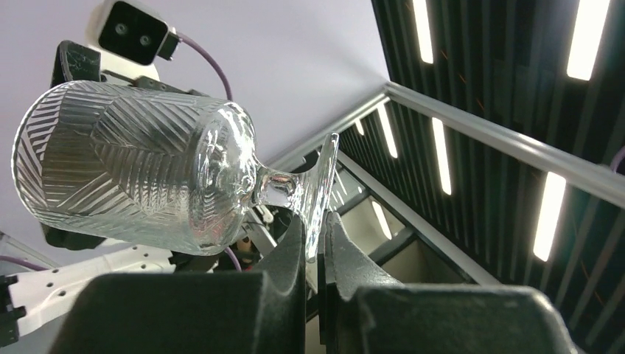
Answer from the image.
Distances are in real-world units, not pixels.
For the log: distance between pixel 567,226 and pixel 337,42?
2.343 m.

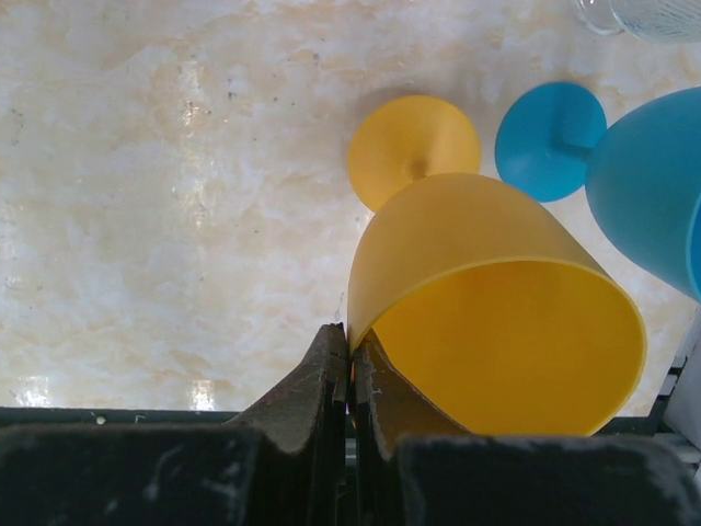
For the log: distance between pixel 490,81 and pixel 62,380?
0.340 m.

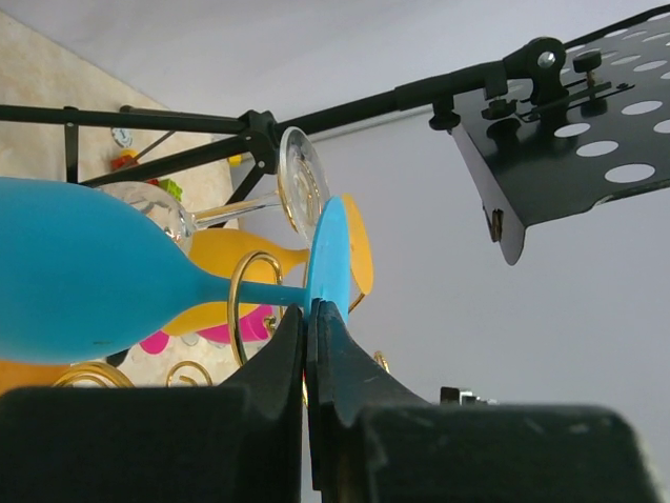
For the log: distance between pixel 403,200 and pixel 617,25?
0.492 m.

